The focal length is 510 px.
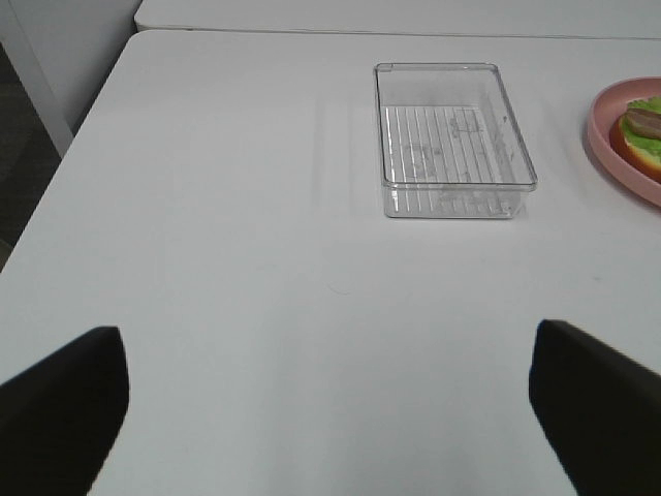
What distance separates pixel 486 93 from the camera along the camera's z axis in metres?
0.567

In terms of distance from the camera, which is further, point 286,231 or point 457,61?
point 457,61

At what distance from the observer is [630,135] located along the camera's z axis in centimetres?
51.9

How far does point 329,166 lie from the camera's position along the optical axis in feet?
1.723

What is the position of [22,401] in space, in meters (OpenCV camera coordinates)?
(-0.050, 0.029, 0.084)

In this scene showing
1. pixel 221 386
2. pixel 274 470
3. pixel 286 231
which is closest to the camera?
pixel 274 470

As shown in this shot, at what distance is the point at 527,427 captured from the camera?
1.156 feet

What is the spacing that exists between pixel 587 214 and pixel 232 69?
1.429 feet

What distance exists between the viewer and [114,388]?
0.113m

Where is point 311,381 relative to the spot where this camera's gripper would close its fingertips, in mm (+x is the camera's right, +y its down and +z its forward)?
(-12, 82, 252)

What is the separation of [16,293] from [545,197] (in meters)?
0.480

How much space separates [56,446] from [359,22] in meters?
0.711

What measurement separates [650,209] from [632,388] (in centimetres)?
47.7

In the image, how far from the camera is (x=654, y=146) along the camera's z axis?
50.5cm

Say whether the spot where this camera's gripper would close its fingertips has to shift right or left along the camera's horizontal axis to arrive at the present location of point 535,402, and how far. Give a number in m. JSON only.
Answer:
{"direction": "right", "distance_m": 0.049}

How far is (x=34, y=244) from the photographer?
0.455m

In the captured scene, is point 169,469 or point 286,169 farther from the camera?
point 286,169

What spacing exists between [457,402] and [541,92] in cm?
41.0

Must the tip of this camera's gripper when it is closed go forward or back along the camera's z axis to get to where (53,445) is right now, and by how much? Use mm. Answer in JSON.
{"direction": "back", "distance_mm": 30}

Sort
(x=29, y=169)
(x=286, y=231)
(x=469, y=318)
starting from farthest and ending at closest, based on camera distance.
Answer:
(x=29, y=169)
(x=286, y=231)
(x=469, y=318)

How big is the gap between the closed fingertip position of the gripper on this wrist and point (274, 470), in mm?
249

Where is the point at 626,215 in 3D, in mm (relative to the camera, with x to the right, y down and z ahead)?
(280, -9, 483)

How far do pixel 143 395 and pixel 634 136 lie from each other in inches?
20.05

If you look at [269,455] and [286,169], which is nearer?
[269,455]

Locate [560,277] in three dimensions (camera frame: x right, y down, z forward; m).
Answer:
(0.197, 0.044, 0.436)

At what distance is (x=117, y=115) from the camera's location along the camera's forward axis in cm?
57.7

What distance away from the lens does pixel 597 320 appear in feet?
1.340
